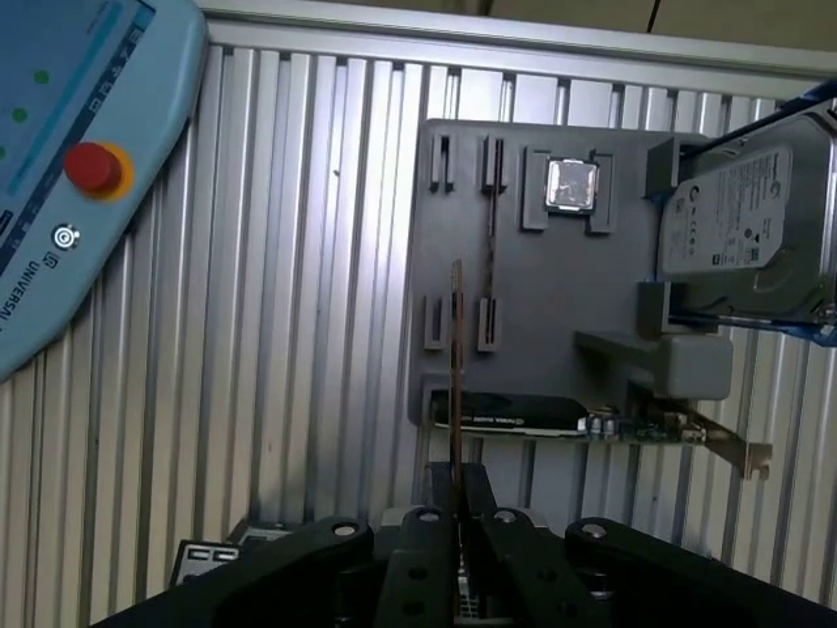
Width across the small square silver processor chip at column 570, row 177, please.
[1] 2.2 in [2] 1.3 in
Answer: [2] 1.3 in
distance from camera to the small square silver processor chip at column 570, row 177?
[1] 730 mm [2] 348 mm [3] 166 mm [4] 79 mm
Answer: [2] 348 mm
